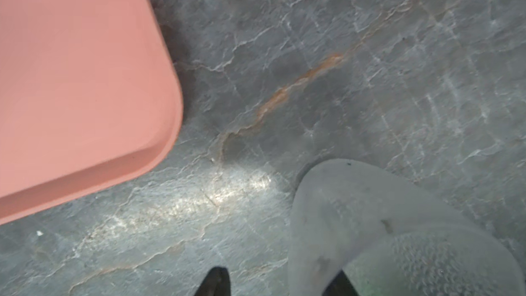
- Quick one: lateral offset from the jaws to the salmon-pink tray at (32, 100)?
- 111 mm left, roughly.
- Self-check: in my camera frame, up or down to aim at the salmon-pink tray?
- Up, as the camera sees it.
- Is the salmon-pink tray beyond where the jaws end up after a 80 mm advance along their pointing direction? Yes or no?
- no
